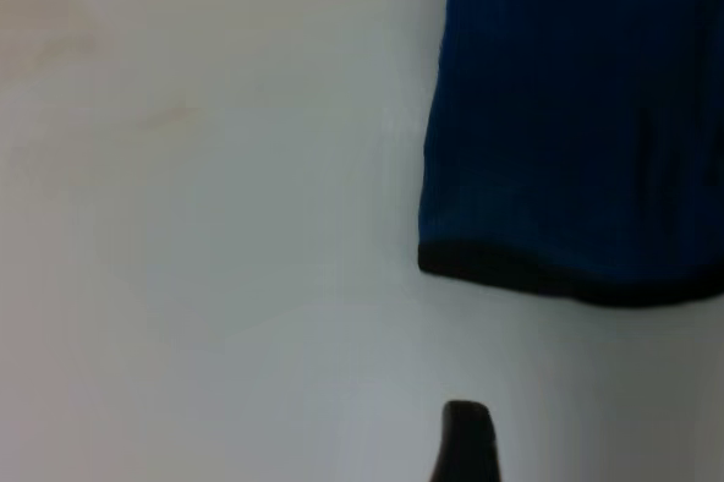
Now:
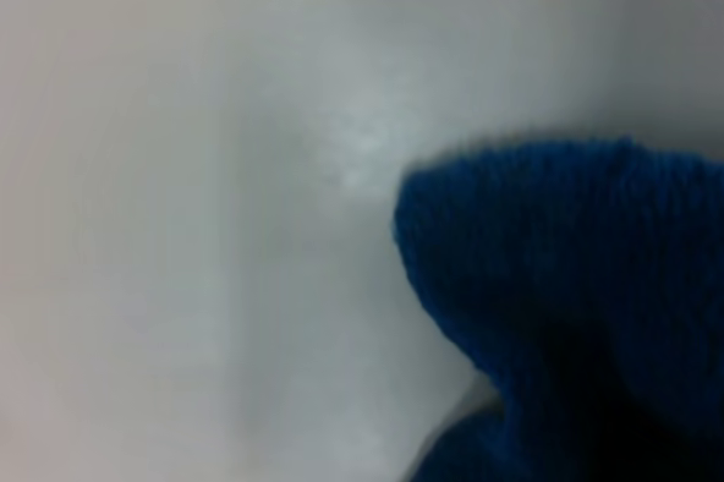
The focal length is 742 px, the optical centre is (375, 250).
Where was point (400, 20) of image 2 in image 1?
out of view
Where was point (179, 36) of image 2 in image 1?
out of view
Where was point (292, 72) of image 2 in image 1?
out of view
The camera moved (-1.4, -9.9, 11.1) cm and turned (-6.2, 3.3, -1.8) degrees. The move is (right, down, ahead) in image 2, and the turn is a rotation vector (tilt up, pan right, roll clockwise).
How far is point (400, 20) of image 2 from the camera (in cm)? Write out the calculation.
Match in image 1: out of view, so can't triangulate
Depth by eye ≈ 11.6 cm
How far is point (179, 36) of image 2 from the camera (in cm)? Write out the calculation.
Match in image 1: out of view, so can't triangulate
Depth by eye ≈ 11.7 cm
